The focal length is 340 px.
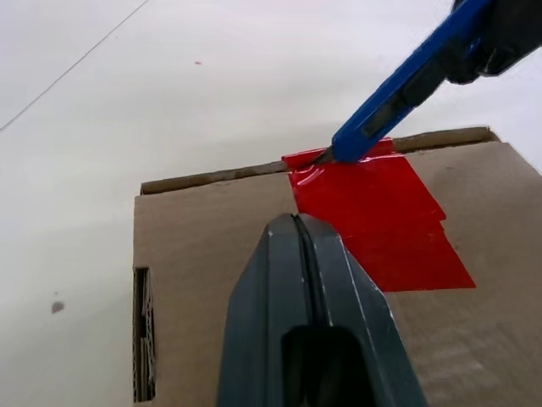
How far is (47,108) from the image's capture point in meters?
0.228

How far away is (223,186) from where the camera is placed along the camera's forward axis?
118 millimetres

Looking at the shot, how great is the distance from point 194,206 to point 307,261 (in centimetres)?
5.6

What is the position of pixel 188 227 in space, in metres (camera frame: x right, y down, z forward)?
(-0.026, 0.007, 0.107)

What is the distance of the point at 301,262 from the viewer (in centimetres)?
6.7

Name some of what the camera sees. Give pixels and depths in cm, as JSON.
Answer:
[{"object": "red tape", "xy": [373, 217], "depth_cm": 11.0}]

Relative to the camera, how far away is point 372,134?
0.120 m

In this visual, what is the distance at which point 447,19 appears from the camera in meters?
0.108

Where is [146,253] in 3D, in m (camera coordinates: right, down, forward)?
(-0.038, 0.015, 0.103)

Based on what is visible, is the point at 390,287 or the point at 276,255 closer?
the point at 276,255

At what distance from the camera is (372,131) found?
0.119 m

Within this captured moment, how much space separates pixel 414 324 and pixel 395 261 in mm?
19

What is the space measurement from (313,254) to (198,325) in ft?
0.132

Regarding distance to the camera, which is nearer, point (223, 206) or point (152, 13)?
point (223, 206)

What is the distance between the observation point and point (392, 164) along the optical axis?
4.93 inches

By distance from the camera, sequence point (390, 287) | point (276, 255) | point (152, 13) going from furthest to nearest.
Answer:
point (152, 13)
point (390, 287)
point (276, 255)

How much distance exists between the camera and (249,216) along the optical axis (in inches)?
4.31

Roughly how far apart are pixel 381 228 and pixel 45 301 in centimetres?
14.7
